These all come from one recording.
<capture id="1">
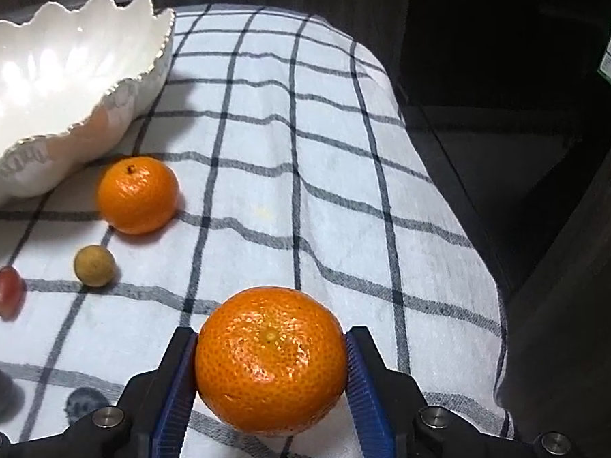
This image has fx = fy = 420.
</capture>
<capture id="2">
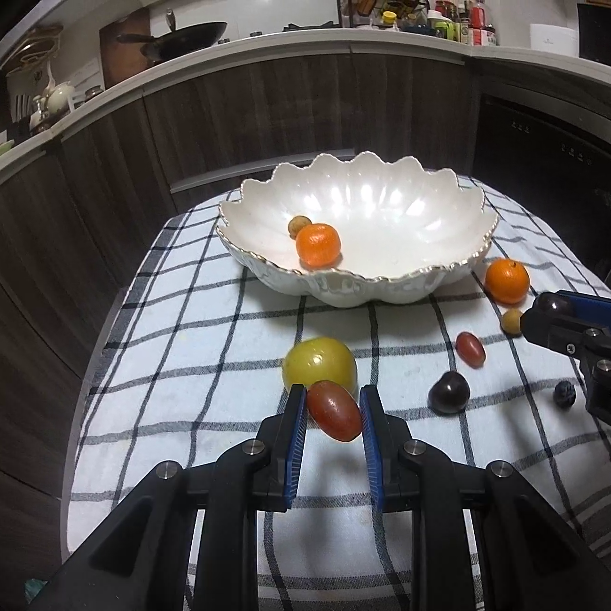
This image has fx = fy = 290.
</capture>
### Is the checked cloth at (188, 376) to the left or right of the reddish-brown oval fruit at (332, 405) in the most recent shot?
left

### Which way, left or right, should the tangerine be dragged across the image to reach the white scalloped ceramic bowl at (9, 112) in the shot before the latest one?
left

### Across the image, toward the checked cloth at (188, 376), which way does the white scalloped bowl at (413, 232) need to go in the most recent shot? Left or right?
left

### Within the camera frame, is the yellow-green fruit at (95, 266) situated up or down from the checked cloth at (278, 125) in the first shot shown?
down

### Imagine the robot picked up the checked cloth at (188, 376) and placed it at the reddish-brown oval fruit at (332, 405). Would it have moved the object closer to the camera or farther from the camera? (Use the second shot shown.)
closer

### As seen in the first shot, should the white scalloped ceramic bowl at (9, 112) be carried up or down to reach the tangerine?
down

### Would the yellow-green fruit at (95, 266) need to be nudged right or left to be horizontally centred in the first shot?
right

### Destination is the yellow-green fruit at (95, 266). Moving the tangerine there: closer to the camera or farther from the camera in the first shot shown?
farther

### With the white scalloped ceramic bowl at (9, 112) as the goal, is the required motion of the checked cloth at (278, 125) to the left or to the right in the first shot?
left

